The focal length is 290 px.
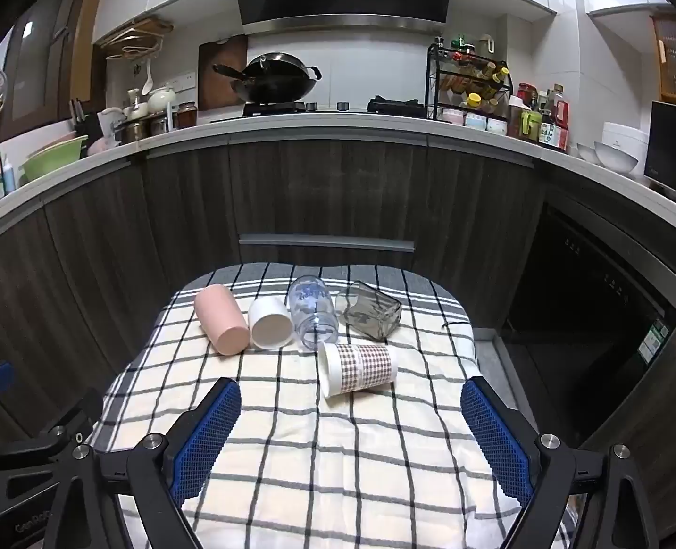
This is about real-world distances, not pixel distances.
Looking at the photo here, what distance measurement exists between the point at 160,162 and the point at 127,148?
141 millimetres

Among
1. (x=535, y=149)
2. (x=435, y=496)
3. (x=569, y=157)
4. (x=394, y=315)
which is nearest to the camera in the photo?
(x=435, y=496)

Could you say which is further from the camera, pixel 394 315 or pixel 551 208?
pixel 551 208

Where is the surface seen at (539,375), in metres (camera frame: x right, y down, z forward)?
(0.619, 0.298, 0.696)

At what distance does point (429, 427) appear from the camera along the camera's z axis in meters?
0.311

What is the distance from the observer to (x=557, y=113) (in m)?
0.648

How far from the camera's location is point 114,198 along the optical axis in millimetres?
724

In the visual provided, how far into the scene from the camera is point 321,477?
0.845ft

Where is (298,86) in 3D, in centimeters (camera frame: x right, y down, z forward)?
(-14.8, -69.0, 89.1)

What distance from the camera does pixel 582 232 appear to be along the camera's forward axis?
1.762ft

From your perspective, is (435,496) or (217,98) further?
(217,98)

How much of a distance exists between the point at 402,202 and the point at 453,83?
2.254ft

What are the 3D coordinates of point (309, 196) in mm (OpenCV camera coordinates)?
(-88, -239, 864)

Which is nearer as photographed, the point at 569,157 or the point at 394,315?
the point at 394,315

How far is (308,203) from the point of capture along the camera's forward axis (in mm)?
875

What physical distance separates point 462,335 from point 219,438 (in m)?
0.459

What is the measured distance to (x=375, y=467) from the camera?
0.269m

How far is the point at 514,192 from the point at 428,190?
29.0cm

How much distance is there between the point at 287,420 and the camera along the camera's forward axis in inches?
12.74

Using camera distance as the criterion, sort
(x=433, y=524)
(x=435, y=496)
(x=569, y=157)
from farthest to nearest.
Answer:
1. (x=569, y=157)
2. (x=435, y=496)
3. (x=433, y=524)

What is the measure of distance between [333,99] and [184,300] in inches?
44.08

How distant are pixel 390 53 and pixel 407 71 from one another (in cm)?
12.1

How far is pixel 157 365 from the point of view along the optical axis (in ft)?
1.263
